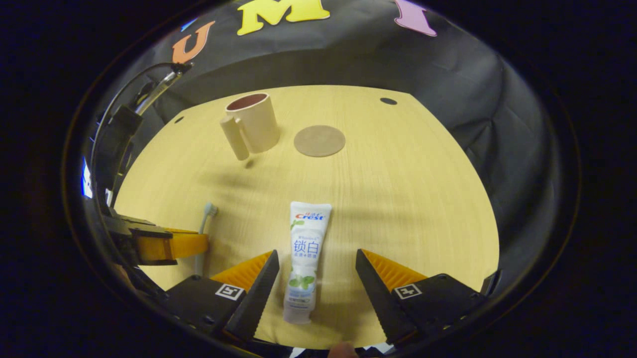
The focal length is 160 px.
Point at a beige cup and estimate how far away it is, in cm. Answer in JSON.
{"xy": [249, 123], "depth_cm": 21.5}
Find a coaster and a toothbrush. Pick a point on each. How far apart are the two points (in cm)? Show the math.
Coaster: at (319, 139), depth: about 28.1 cm
Toothbrush: at (211, 210), depth: about 18.5 cm
Gap in the image plane: about 20.3 cm
Depth gap = 28.1 - 18.5 = 9.6 cm
Distance = sqrt(gap in the image plane^2 + depth gap^2) = sqrt(20.3^2 + 9.6^2) = 22.5 cm
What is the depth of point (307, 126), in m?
0.311
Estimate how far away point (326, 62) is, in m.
0.409
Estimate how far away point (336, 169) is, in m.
0.238
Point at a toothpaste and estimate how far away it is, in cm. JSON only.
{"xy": [308, 214], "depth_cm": 17.4}
